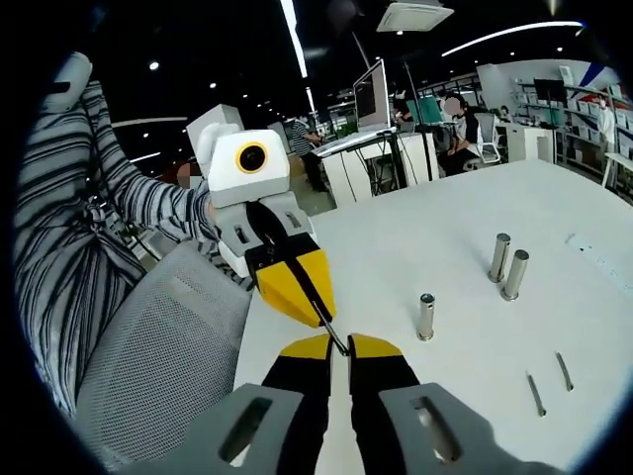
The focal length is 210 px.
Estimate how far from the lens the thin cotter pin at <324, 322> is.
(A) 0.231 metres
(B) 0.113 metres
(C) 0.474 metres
(B)
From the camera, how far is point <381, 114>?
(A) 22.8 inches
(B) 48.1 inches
(A)
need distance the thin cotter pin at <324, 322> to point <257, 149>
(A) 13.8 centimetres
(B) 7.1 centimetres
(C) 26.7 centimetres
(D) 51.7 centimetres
(A)
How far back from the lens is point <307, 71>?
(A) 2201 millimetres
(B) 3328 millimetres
(B)
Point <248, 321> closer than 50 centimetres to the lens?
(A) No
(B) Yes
(B)
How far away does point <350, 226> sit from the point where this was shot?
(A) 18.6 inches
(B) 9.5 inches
(A)
